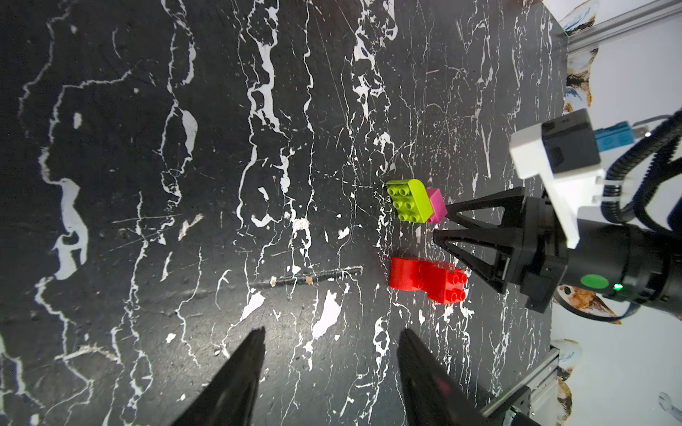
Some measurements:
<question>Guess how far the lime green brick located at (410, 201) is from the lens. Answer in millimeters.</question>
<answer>About 246 millimeters.</answer>
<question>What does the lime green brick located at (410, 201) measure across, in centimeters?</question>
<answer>Best guess: 3.5 centimeters.</answer>
